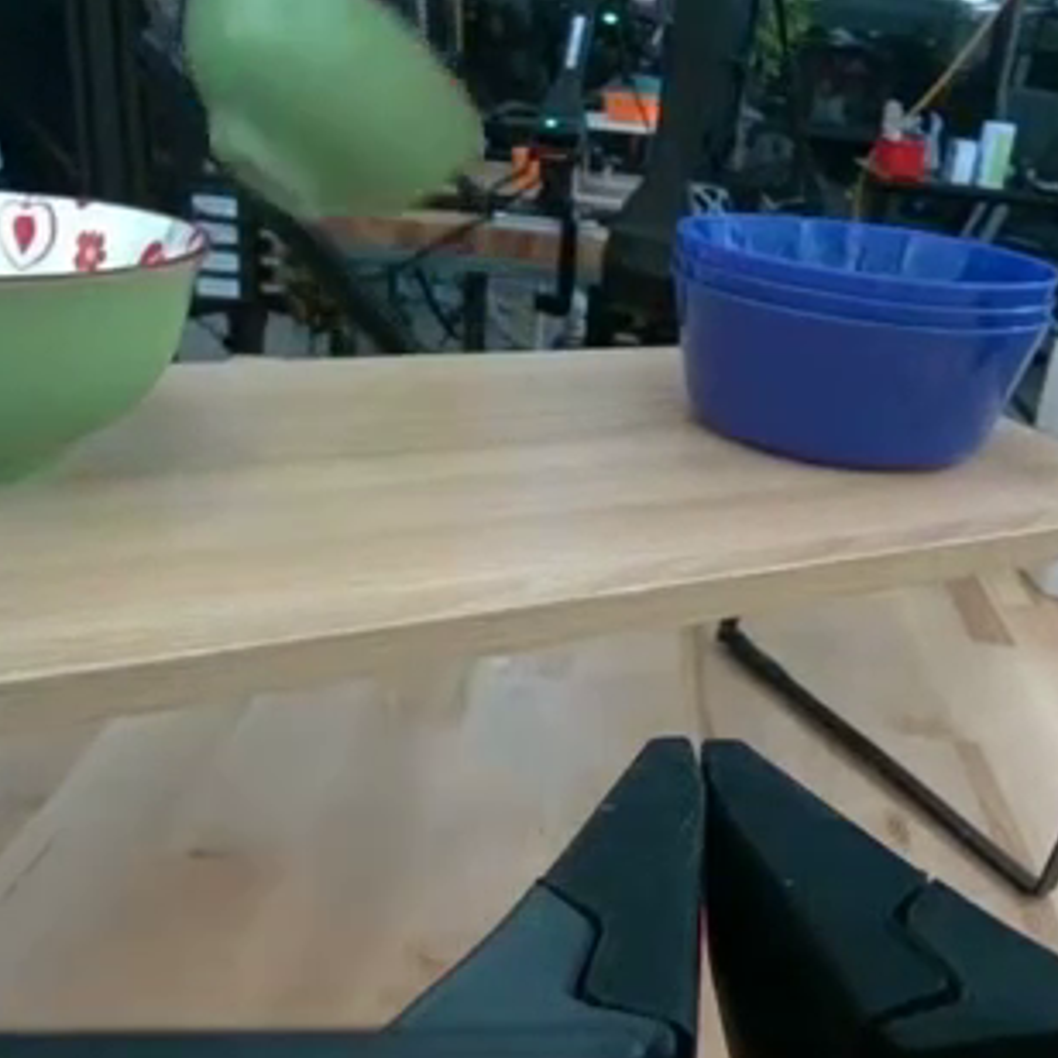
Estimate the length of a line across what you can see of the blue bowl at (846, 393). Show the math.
Physical span ≈ 9.4 cm
Edge pixels: (683, 365), (1004, 400)
Apparent span = sqrt((1004 - 683)^2 + (400 - 365)^2) = 323 px
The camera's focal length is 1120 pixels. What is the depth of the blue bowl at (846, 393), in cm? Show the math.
Depth = focal length * physical span / apparent span = 1120 * 9.4 / 323 = 32.6 cm
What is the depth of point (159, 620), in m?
0.210
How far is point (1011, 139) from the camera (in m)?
3.738
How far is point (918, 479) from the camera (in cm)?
33.1
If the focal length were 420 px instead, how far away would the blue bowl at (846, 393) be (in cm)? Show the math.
Depth = focal length * physical span / apparent span = 420 * 9.4 / 323 = 12.2 cm
